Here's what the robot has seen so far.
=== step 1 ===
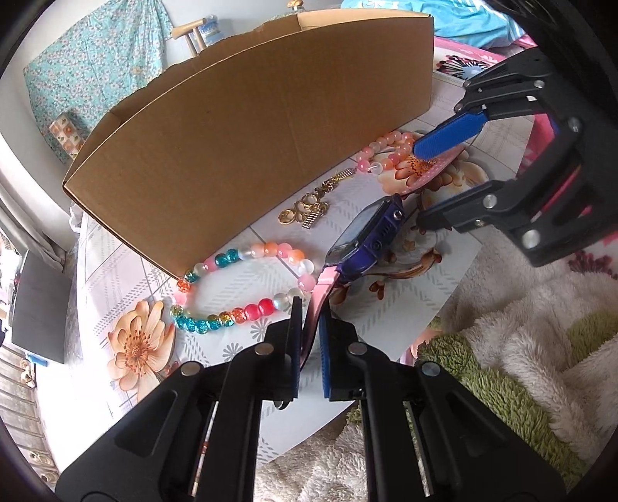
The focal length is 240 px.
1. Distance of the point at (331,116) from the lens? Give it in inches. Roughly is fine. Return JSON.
{"result_in": 6}
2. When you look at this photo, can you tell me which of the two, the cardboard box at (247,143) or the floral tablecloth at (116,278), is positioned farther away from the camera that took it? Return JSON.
{"result": "floral tablecloth"}
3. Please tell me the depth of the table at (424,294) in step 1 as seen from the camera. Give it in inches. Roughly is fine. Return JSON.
{"result_in": 5}
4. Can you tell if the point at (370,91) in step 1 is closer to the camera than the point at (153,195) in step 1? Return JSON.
{"result": false}
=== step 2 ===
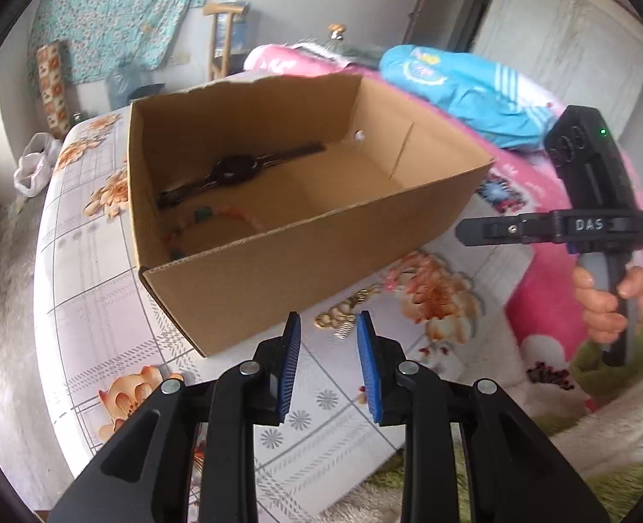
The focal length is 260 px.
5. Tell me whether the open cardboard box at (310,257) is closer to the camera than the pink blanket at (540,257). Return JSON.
{"result": true}
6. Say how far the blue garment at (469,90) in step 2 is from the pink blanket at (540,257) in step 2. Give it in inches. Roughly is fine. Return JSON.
{"result_in": 20}
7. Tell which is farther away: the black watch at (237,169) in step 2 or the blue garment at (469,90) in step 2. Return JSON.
{"result": "blue garment"}
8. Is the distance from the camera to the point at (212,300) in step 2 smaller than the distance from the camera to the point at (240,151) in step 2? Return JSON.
{"result": true}
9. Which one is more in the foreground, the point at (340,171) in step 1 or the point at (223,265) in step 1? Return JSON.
{"result": "point at (223,265) in step 1"}
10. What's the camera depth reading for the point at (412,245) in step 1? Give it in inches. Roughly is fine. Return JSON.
{"result_in": 6}
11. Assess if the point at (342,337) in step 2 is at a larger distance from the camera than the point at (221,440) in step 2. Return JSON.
{"result": true}
